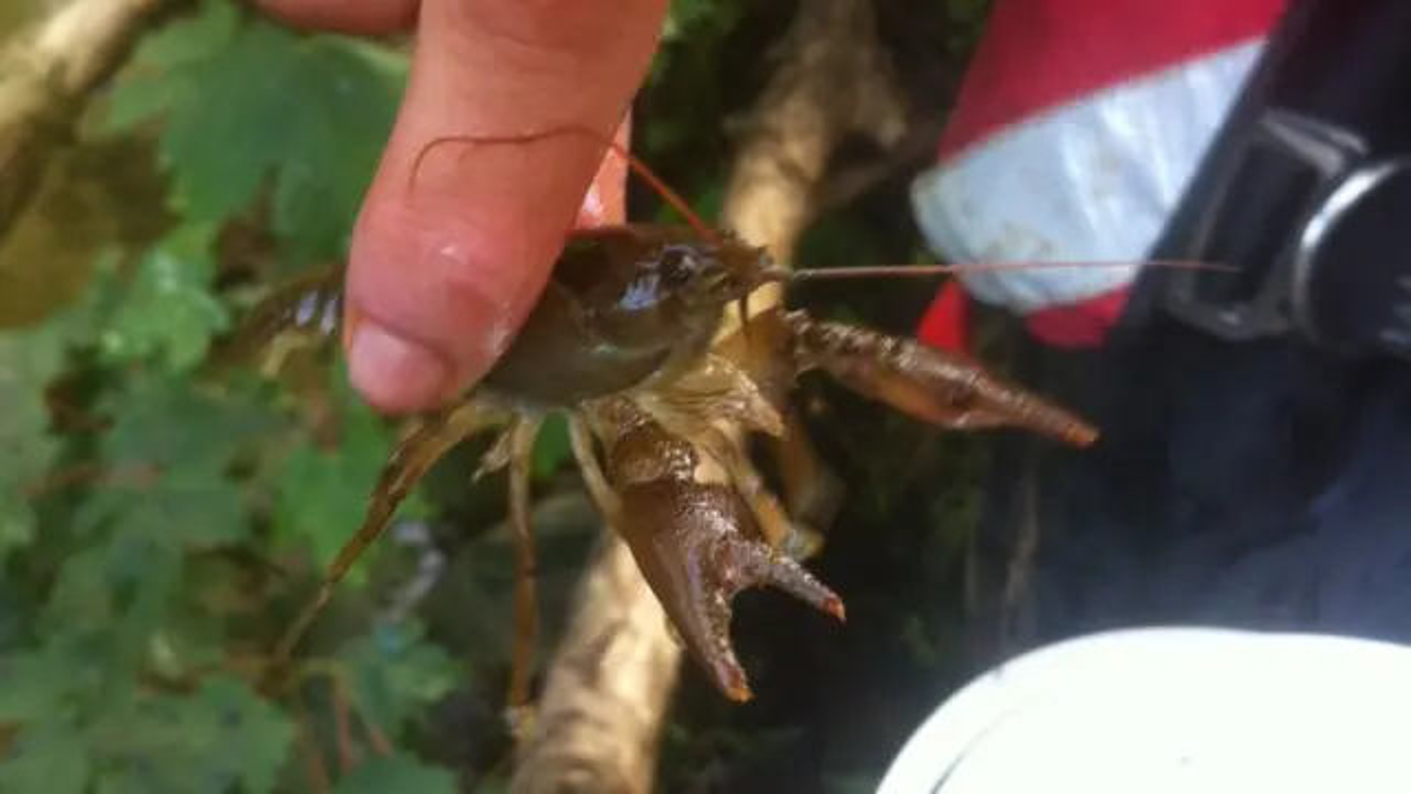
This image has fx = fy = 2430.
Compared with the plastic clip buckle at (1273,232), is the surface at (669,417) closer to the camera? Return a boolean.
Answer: True
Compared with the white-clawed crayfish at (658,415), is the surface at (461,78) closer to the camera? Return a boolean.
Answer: True
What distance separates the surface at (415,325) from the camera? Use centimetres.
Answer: 28.9
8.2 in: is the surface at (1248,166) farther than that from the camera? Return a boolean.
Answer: True
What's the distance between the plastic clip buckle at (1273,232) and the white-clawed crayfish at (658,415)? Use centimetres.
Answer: 14.5
